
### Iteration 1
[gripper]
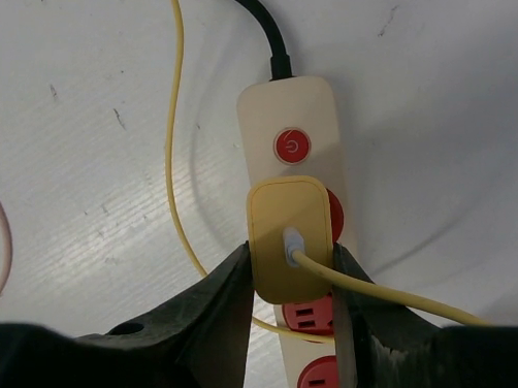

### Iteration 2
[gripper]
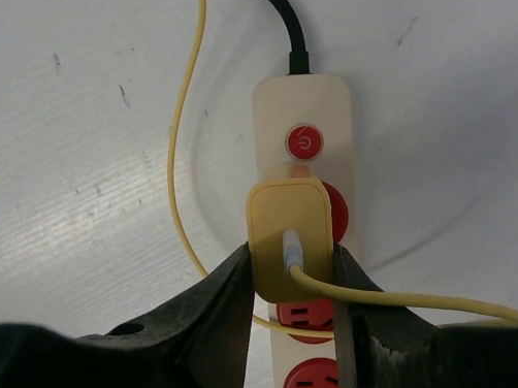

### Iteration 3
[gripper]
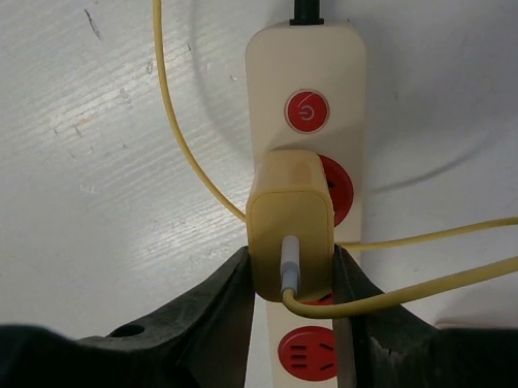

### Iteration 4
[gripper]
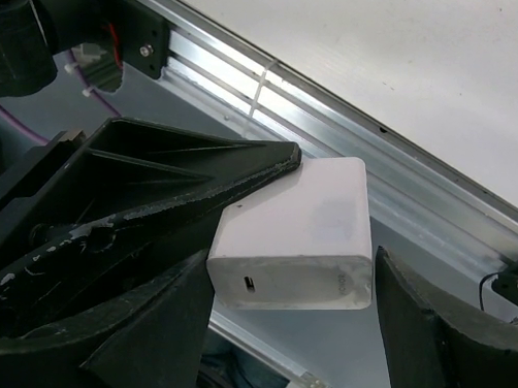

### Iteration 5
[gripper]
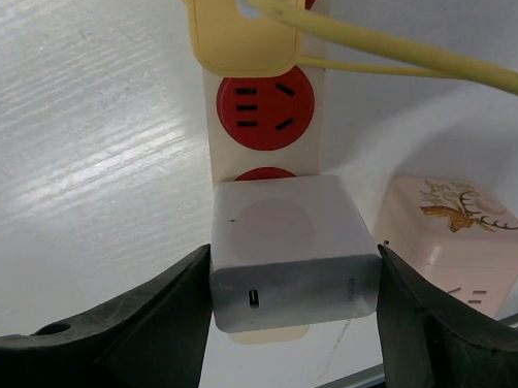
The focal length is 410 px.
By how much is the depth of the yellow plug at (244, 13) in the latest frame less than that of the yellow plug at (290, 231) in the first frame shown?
1.6 inches
